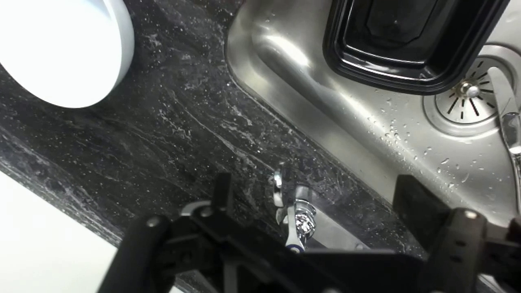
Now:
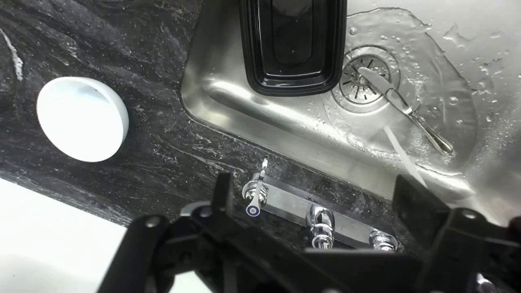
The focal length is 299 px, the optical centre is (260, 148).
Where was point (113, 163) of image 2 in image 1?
[93, 113]
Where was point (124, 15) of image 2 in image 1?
out of view
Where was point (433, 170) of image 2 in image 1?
hidden
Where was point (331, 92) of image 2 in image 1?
[423, 96]
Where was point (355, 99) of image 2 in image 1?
[448, 114]
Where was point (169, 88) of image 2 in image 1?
[213, 20]
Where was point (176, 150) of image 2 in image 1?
[194, 122]
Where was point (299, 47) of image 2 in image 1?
[407, 18]
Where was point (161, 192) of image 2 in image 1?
[156, 177]
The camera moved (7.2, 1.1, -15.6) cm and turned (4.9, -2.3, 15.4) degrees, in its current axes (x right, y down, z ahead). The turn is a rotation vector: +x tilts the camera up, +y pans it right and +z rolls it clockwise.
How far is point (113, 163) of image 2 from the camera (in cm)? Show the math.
Match in image 1: (93, 113)
Lens distortion: small
With the camera's turn undone = (93, 113) rotated by (-4.9, 2.3, -15.4) degrees = (108, 182)
Disparity in y = 182 − 163 = 19 px
Pixels from centre = 182 − 148 = 34 px
Depth = (focal length × move down − pixels from centre × move ahead) / disparity = (299 × 1.1 − 34 × (-15.6)) / 19 = (328.9 − (-530.4)) / 19 = 859.3 / 19 = 45.2 cm
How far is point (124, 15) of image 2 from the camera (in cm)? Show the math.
Match in image 1: out of view, so can't triangulate
Depth by eye ≈ 36.8 cm
